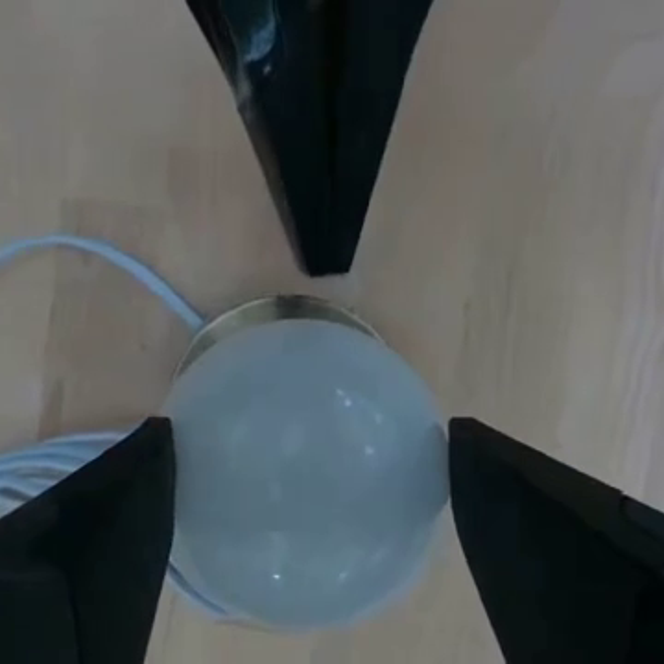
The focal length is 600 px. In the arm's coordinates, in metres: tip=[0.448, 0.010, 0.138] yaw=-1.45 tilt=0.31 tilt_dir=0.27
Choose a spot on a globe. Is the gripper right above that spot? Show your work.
Globe: pixel (303, 484)
Spot straight below the gripper: (313, 437)
Offset right in the image ≈ -0.002 m
Offset up in the image ≈ -0.006 m
Image right, in the arm's axes = (cos(yaw), sin(yaw)) = (cos(-1.45), sin(-1.45)) = (0.121, -0.993)
Image up, in the arm's axes = (-sin(yaw), cos(yaw)) = (0.993, 0.121)
Move = offset right · image right + offset up · image up = -0.002 · (0.121, -0.993) + (-0.006) · (0.993, 0.121) = (-0.006, 0.001) m
Target = tip + move = (0.448, 0.010) + (-0.006, 0.001) = (0.442, 0.011) m
Distance to move = √((-0.006)² + 0.001²) = 0.006 m
Lined up (within 0.02 m)? 0.006 < 0.02, so yes
